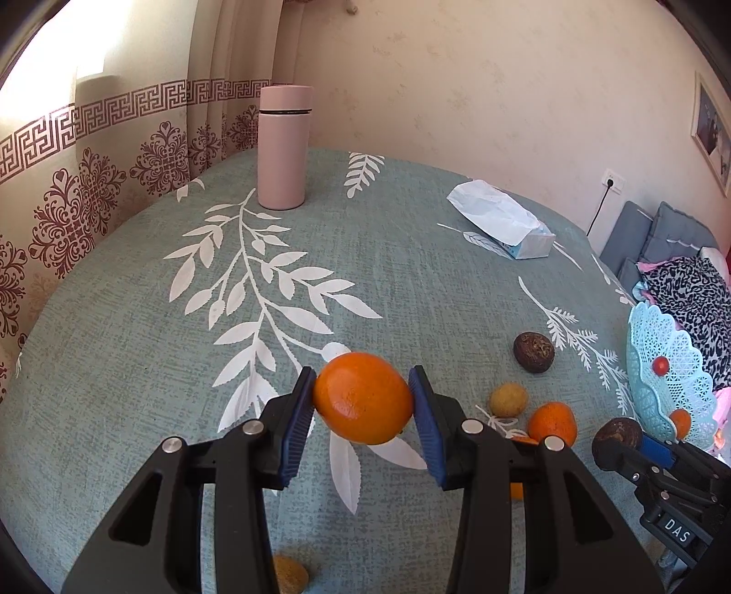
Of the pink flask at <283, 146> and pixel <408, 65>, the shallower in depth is the pink flask at <283, 146>.
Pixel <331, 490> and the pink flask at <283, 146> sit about 33.4 cm from each other.
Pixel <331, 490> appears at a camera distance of 12.3 cm.
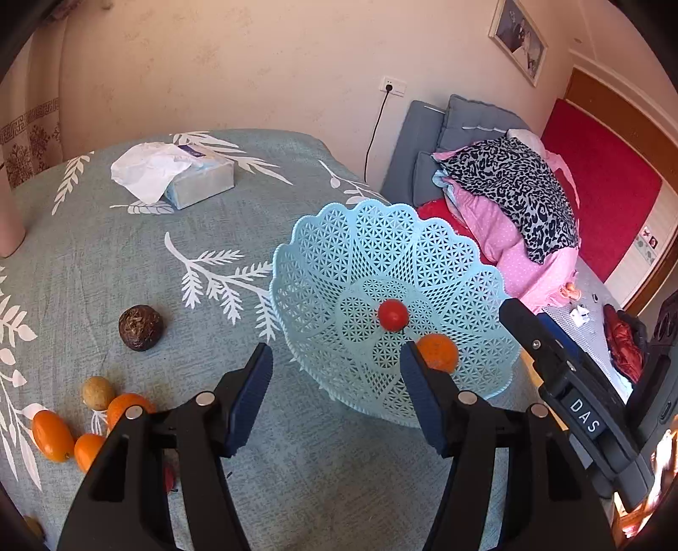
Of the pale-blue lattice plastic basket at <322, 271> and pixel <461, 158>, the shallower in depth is the pale-blue lattice plastic basket at <322, 271>.
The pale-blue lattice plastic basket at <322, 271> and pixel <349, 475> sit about 17.4 cm from each other.
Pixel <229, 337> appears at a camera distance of 19.0 cm.
